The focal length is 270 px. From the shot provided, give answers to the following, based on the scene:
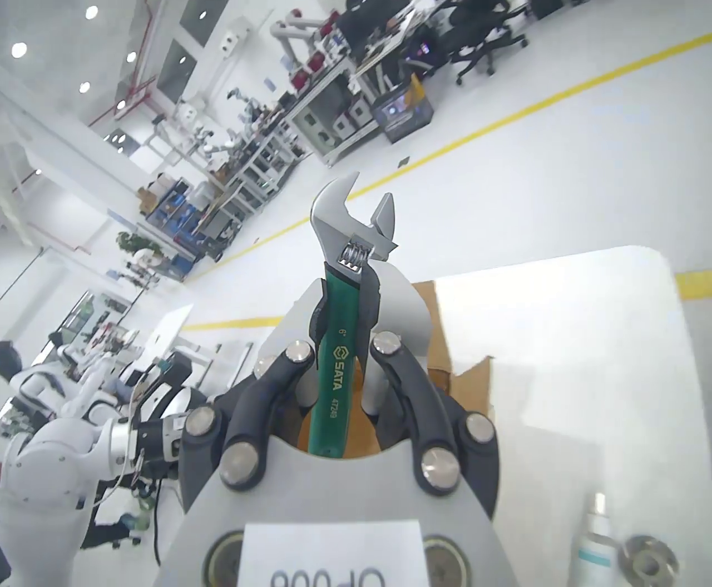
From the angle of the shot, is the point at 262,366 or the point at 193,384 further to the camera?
the point at 193,384

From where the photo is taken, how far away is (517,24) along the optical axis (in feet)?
8.509

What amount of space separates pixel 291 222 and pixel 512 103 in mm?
2696

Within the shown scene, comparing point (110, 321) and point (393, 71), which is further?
point (110, 321)

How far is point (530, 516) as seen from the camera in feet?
1.033

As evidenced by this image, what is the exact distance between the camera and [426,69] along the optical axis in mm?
3172

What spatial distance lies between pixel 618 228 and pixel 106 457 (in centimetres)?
163.7

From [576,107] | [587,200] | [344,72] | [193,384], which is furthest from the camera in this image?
[344,72]

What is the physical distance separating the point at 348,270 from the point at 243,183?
547.2cm

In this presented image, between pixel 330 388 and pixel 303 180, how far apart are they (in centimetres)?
470.4

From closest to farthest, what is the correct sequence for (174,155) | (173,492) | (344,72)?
(173,492), (344,72), (174,155)

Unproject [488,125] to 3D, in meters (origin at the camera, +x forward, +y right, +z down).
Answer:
(1.951, 1.073, -1.179)

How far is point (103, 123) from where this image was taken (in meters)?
5.312

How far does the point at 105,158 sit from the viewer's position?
458.7cm

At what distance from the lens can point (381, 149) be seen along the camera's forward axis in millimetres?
3019

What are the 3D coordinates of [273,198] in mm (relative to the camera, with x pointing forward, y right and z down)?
(5079, -1411, -1568)

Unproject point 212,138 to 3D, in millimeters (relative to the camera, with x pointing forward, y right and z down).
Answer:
(4851, -2517, -2655)

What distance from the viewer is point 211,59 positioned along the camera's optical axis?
5089 mm

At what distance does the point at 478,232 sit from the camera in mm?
1476

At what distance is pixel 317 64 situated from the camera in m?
3.457

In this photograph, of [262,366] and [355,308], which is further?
[355,308]

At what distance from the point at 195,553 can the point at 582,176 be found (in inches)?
69.84

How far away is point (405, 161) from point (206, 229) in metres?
4.215
